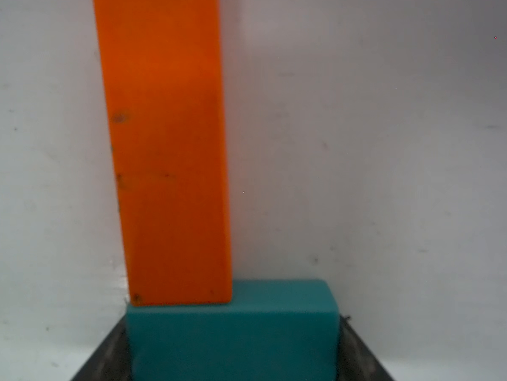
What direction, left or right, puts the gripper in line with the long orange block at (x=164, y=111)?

left

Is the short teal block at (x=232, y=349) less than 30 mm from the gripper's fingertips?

yes

